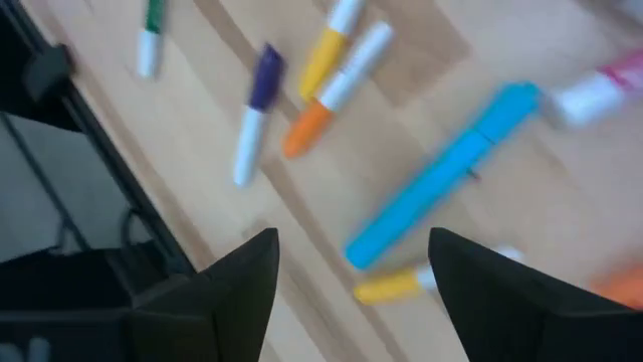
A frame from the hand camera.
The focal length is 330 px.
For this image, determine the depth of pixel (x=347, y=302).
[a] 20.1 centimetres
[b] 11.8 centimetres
a
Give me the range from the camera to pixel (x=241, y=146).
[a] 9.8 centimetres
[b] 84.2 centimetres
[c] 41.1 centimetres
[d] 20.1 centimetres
d
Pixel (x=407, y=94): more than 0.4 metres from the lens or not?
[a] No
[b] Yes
a
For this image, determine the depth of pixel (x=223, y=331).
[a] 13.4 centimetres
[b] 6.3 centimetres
b
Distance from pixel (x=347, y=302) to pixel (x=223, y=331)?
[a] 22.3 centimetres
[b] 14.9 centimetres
b
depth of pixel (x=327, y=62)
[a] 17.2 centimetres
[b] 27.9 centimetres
a
